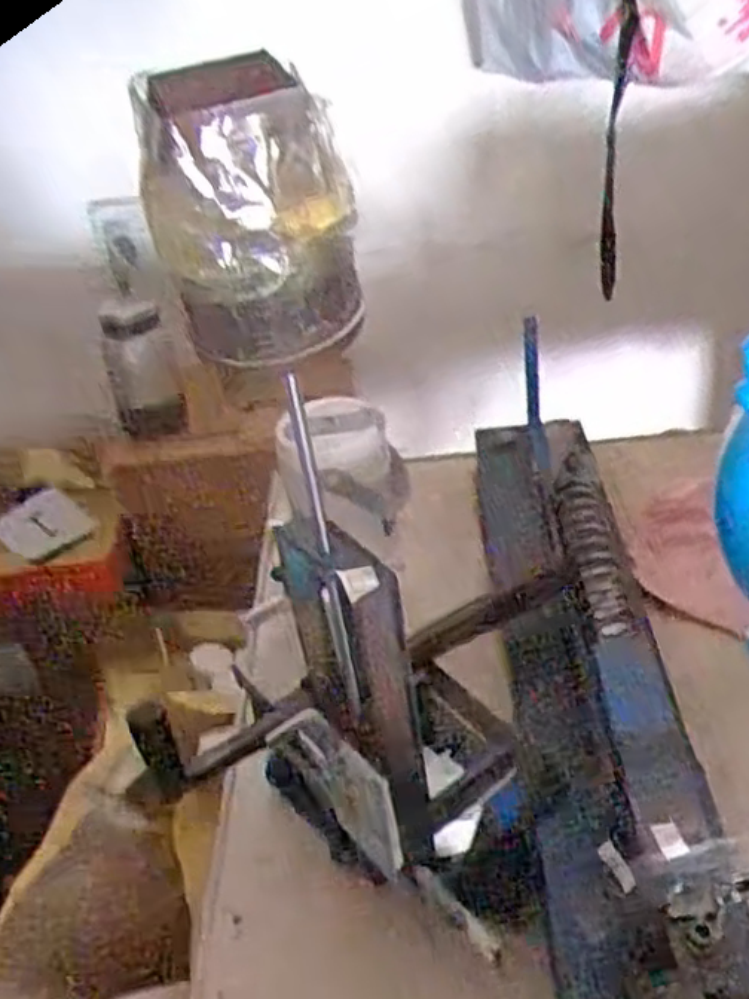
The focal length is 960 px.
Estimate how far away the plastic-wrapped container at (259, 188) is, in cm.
29.6
